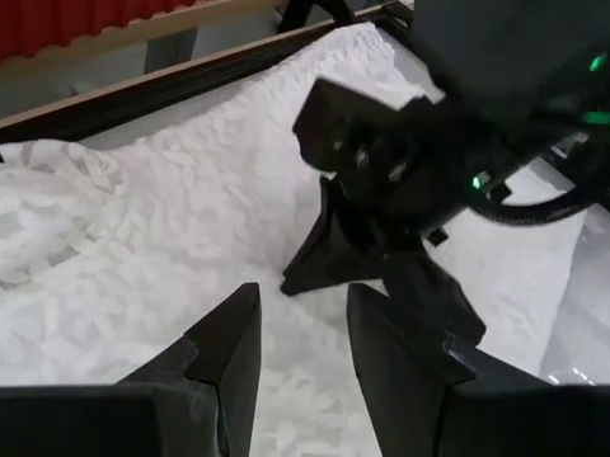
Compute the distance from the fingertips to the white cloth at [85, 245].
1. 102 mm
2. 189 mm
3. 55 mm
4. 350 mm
2.
